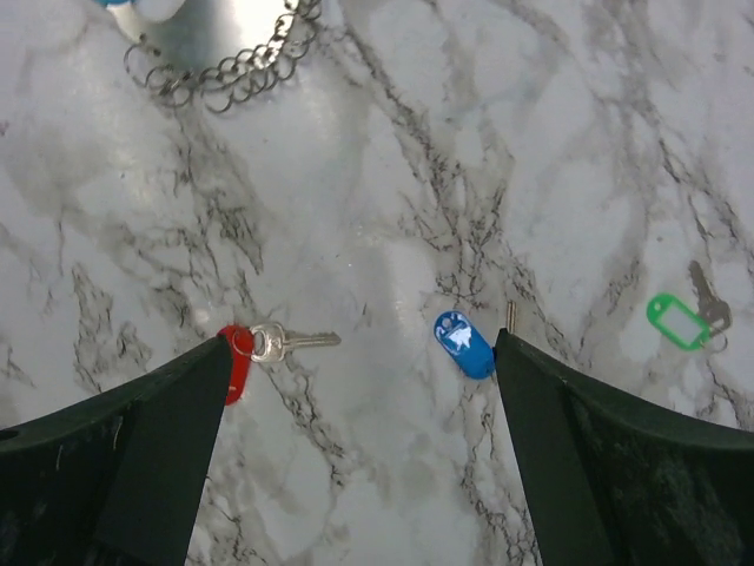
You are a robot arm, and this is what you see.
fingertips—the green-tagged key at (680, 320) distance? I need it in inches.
approx. 10.1 inches

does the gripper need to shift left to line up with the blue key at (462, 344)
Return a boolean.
false

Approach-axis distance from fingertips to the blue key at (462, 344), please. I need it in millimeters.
approx. 73 millimeters

